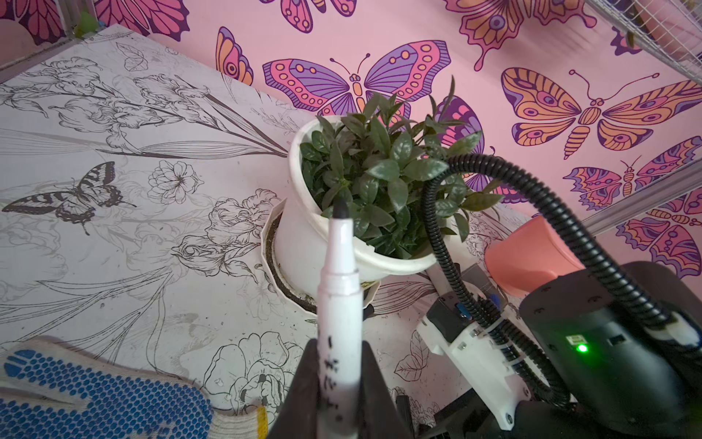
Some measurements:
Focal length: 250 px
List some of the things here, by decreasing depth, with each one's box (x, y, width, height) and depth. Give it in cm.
pink pot: [485, 216, 100, 81], 40.1 cm
white flower pot: [273, 119, 163, 179], 22.8 cm
green leafy plant: [300, 93, 202, 166], 16.2 cm

